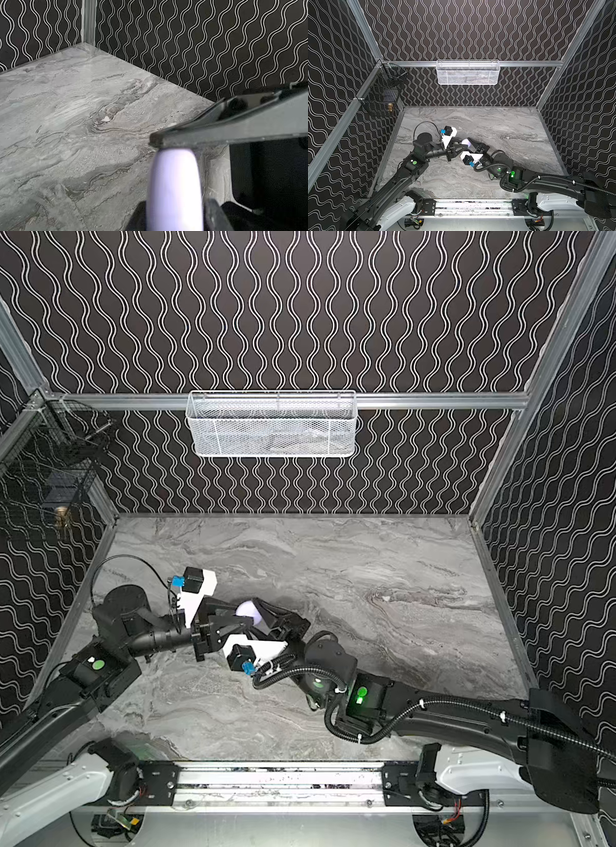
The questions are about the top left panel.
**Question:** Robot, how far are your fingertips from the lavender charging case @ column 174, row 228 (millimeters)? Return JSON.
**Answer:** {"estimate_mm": 25}

